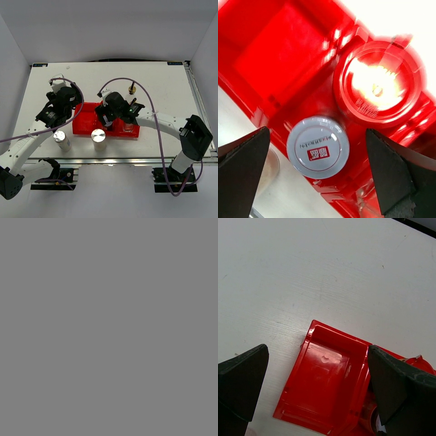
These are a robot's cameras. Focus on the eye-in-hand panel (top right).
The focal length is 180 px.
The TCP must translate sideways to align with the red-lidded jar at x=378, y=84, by 43 mm right.
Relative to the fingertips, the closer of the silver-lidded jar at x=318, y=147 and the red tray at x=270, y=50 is the silver-lidded jar.
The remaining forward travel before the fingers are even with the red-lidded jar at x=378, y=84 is 10 mm.
